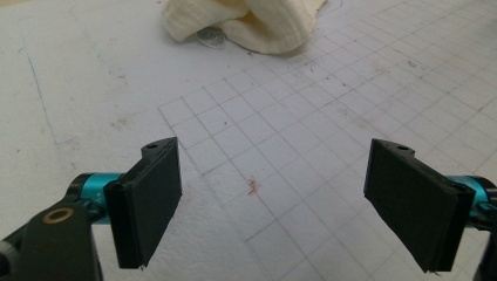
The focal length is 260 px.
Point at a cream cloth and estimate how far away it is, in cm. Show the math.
Location: (267, 26)
Opposite edges: (164, 26), (313, 26)
Apparent span = 313 - 164 = 149 px
Actual span ~ 13.9 cm
Depth = focal length * actual span / apparent span = 260 * 13.9 / 149 = 24.3 cm
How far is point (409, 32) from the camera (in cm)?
26.3
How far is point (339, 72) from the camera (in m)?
0.221
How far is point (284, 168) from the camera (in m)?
0.160
